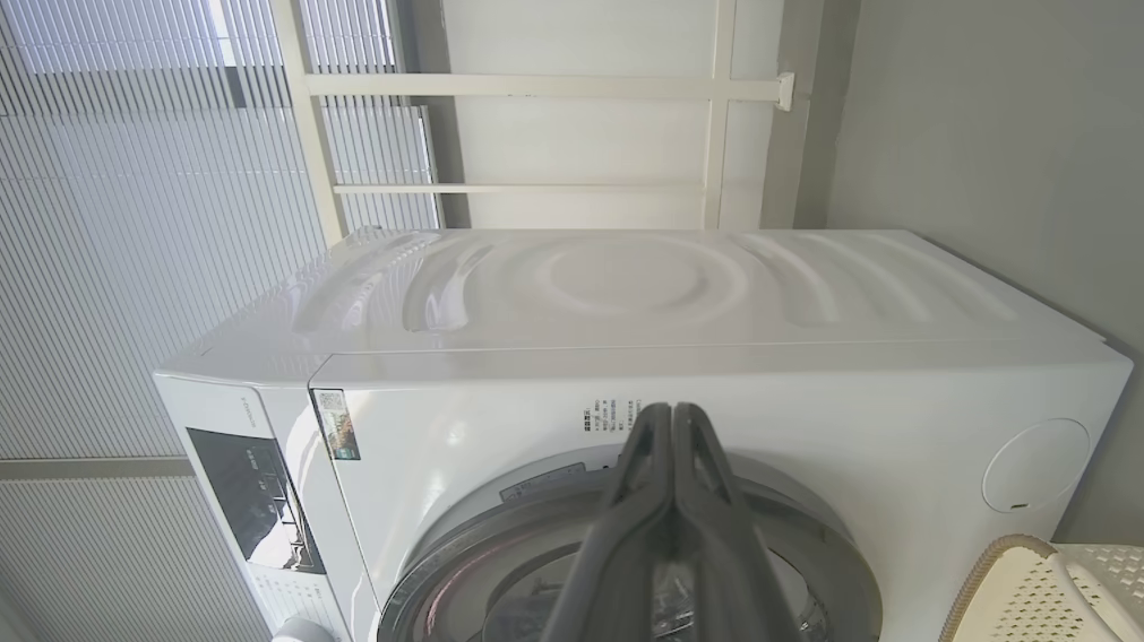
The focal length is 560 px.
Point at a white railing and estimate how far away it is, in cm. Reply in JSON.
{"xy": [309, 85], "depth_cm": 99.1}
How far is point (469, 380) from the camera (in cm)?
40.6
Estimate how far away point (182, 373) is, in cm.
40.5
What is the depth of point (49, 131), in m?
1.067
